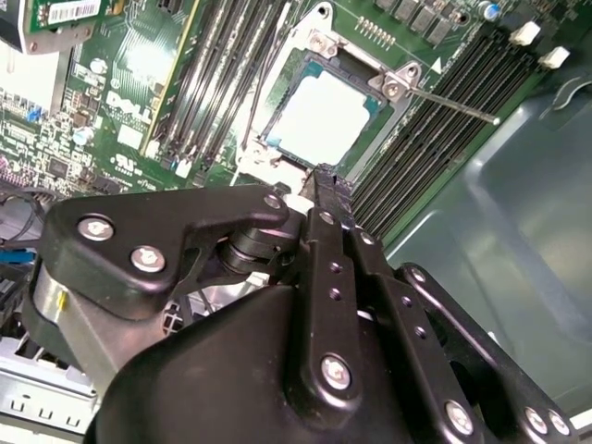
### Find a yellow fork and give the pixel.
I can't tell, because I don't see any yellow fork.

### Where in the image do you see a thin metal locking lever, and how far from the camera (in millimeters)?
(453, 104), 157 mm

